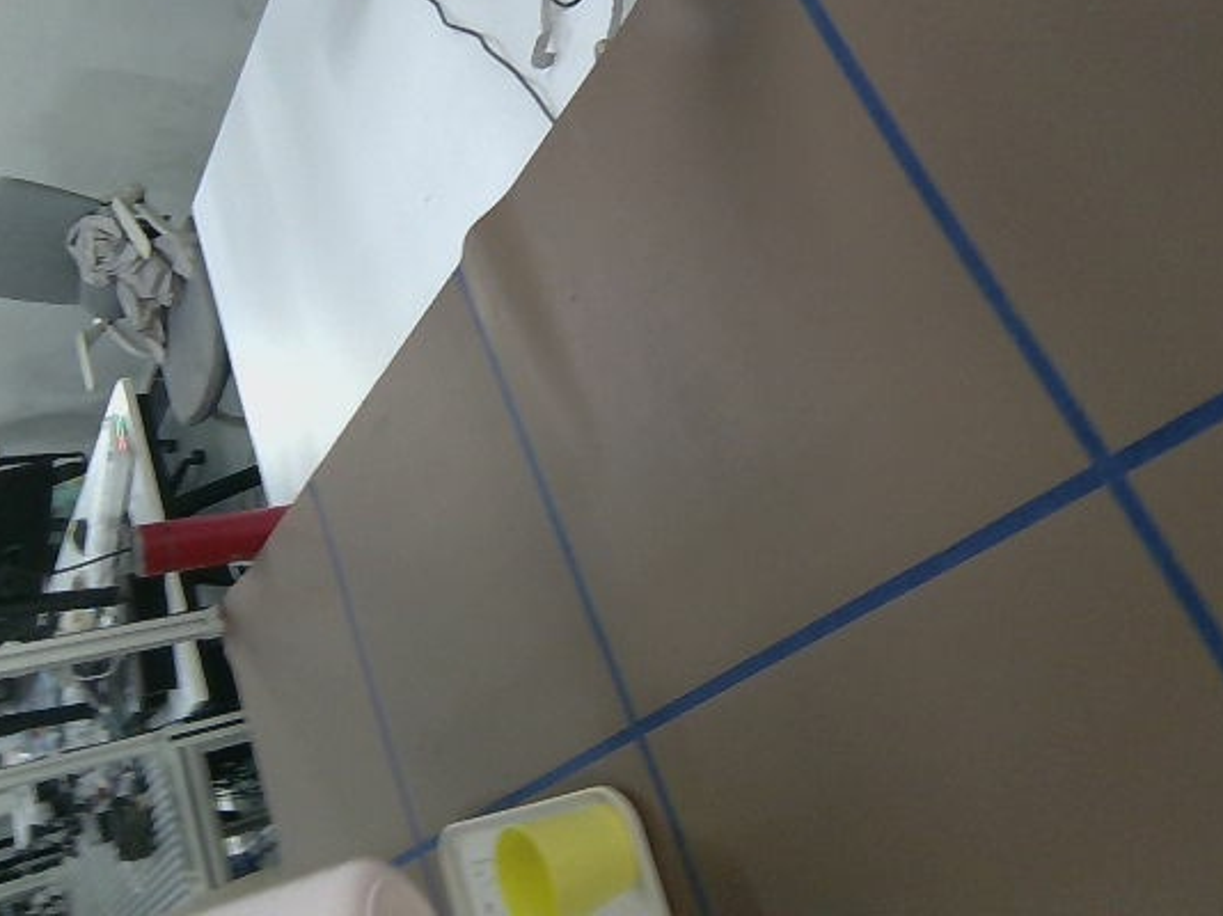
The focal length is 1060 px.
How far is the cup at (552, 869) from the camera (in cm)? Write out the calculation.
True size ≈ 9.7 cm
Edges: (500, 884), (635, 847)
Size in pixels = √((635 - 500)² + (884 - 847)²) = 140 px
Distance = focal length · true size / size in pixels = 1060 · 9.7 / 140 = 73.4 cm
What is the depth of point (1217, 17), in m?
0.421
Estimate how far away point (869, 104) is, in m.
0.555
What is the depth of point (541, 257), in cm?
79.6
